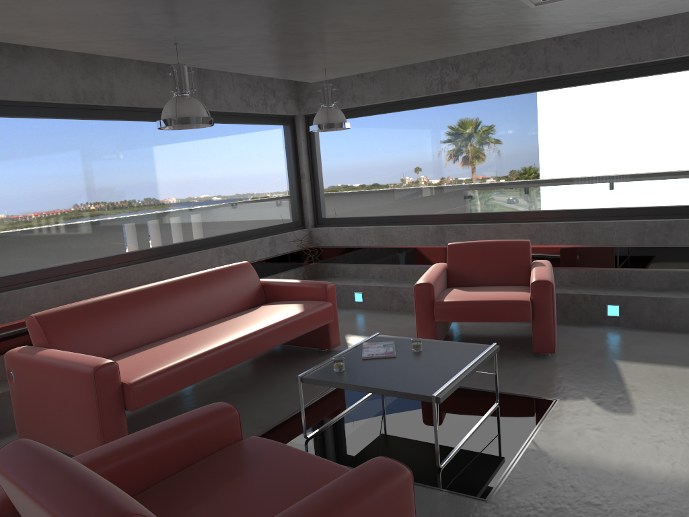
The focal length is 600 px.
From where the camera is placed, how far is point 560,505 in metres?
2.89

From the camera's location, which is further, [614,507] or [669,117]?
[669,117]

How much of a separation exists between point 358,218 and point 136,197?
290 centimetres

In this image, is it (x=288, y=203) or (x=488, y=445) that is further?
(x=288, y=203)

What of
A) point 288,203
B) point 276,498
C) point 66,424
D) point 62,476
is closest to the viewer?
point 62,476

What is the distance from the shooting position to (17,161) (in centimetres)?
489

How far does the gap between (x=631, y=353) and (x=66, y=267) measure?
486 centimetres

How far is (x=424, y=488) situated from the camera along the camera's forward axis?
124 inches

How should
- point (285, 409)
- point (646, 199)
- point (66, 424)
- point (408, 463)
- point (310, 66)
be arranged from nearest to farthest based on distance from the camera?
1. point (408, 463)
2. point (66, 424)
3. point (285, 409)
4. point (310, 66)
5. point (646, 199)

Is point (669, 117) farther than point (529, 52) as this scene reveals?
No

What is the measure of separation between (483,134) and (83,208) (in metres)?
4.24

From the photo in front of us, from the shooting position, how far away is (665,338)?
5247 millimetres

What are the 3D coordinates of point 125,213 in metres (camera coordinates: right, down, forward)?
(-2.12, -0.43, 5.76)

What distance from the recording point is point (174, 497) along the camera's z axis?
2.29m

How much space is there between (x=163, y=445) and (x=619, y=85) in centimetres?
547

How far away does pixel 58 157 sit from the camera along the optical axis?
5.19m

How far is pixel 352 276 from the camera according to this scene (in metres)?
7.77

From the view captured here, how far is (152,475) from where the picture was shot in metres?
2.42

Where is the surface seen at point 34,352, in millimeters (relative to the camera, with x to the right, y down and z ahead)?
(-2047, 620, 3941)

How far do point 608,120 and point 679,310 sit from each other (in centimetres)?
198

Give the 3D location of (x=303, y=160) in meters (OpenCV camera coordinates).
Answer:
(-0.55, -1.29, 7.88)

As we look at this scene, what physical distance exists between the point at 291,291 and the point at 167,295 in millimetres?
1219

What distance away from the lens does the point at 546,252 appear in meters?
6.37
